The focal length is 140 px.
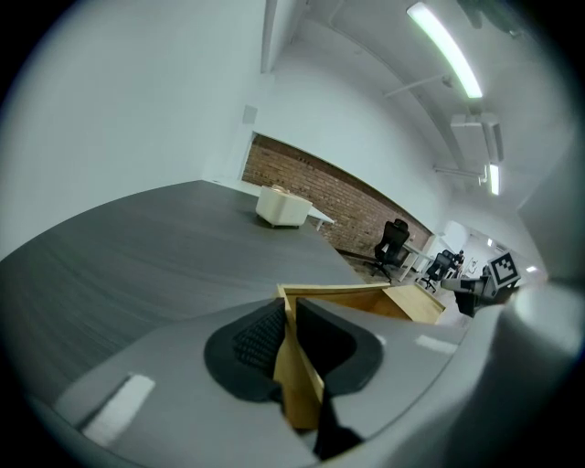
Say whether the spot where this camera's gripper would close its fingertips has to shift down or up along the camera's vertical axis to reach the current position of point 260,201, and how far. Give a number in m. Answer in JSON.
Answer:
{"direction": "up", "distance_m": 0.173}

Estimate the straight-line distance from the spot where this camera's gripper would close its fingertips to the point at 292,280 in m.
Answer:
0.160

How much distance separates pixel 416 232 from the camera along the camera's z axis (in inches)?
109.66

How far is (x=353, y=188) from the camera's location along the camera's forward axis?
2.063 m

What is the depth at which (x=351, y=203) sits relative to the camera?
216.1 centimetres

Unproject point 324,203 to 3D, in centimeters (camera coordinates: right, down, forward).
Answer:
(55.8, -46.2, 207.7)

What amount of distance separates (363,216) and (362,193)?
419 millimetres

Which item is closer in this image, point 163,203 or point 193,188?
point 163,203

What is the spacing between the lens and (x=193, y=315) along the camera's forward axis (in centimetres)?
12.8

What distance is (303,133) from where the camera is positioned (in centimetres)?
151.5

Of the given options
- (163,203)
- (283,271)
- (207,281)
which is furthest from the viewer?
(163,203)

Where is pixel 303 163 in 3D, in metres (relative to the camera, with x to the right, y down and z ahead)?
(0.194, -0.967, 1.782)

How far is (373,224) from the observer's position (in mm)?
2410

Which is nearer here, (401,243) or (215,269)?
(215,269)

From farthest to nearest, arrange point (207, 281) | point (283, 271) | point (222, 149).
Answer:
1. point (222, 149)
2. point (283, 271)
3. point (207, 281)

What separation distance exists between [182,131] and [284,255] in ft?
2.242

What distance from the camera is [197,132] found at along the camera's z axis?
0.558 metres

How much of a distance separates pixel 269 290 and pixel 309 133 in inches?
75.03

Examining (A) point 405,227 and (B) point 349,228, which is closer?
(A) point 405,227

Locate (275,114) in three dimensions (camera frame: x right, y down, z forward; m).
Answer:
(-0.160, -1.425, 1.358)

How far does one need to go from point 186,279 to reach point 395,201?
2982 mm

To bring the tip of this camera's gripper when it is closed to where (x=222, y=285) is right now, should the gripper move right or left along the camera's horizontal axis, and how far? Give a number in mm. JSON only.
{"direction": "left", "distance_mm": 108}

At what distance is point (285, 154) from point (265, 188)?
4.901ft

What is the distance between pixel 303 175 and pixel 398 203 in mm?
1926

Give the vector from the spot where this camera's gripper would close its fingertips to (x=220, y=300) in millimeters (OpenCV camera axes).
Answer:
(-100, 38, 56)

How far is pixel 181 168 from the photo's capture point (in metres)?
0.549

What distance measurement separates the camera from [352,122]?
59.58 inches
